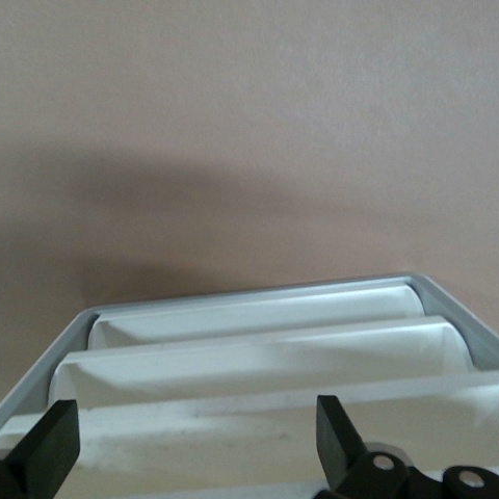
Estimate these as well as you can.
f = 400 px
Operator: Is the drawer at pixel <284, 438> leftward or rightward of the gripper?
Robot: right
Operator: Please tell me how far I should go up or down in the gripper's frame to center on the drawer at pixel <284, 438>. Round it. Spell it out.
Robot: three centimetres down
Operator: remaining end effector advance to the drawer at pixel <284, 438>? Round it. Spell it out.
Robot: two centimetres
